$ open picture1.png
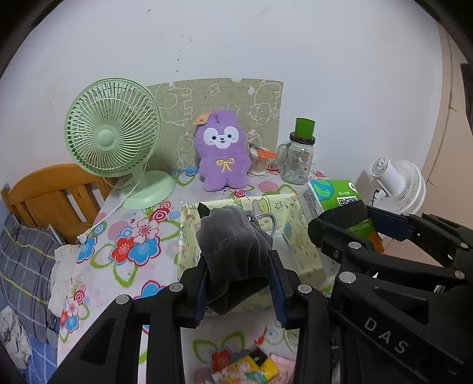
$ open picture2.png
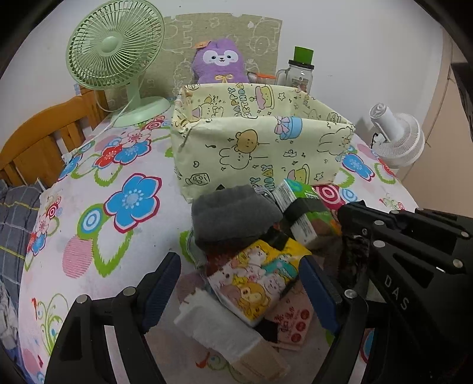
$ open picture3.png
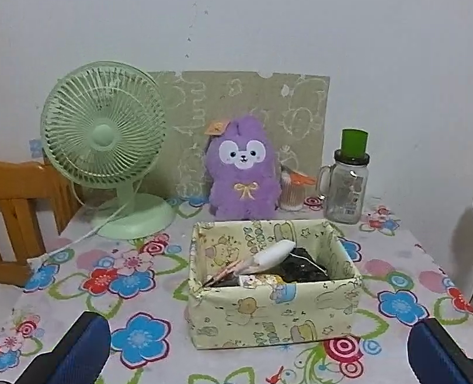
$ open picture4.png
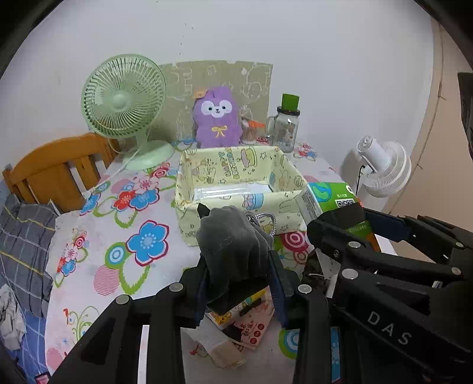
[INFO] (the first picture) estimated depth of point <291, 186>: 508 millimeters.
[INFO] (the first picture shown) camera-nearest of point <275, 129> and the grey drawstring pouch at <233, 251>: The grey drawstring pouch at <233, 251>.
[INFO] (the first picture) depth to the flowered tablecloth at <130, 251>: 320 millimeters.
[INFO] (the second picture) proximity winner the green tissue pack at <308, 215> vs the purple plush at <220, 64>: The green tissue pack.
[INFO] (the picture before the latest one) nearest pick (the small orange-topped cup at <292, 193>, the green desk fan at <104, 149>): The green desk fan.
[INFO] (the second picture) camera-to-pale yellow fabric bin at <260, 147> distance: 158 millimeters.
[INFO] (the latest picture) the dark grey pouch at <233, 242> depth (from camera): 100 millimeters.
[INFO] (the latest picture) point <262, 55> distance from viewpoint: 442 millimeters.
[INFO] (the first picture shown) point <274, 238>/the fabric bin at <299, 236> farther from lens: Point <274, 238>.
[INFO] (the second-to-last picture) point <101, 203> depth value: 788 millimeters.
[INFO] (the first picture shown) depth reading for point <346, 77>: 423 millimeters.
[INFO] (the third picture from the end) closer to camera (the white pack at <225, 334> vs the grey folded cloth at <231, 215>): The white pack.
